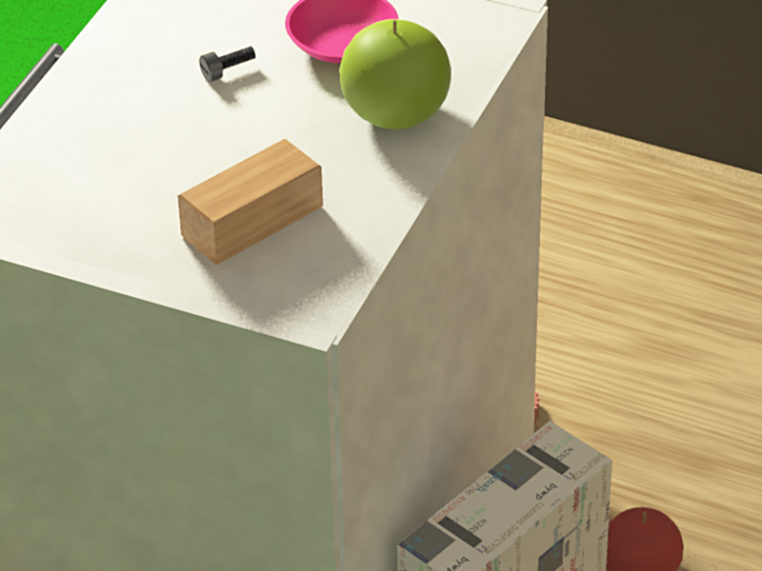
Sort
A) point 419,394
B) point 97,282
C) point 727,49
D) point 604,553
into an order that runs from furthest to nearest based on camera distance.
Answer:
point 727,49, point 604,553, point 419,394, point 97,282

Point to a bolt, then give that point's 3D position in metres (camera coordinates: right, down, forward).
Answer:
(219, 64), at (-0.107, -0.147, 1.772)

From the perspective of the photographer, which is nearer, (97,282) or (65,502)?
(97,282)

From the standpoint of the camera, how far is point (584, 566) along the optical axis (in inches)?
74.85

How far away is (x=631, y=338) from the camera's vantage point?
224.6cm

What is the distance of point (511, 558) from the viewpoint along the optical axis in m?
1.807

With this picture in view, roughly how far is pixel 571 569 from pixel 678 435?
12.01 inches

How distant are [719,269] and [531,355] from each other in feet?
1.052

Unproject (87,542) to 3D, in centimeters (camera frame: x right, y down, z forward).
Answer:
(-20.0, 17.5, 181.2)

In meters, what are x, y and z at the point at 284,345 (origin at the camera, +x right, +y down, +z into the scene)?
(-0.058, 0.036, 1.601)

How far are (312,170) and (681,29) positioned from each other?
75.6 cm

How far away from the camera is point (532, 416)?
6.910 ft

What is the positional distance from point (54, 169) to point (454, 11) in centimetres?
30.9

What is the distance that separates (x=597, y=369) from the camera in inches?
87.34

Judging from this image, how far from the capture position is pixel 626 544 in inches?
78.97

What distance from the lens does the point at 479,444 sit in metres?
1.972

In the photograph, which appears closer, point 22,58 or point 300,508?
point 300,508

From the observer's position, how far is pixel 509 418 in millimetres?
2035
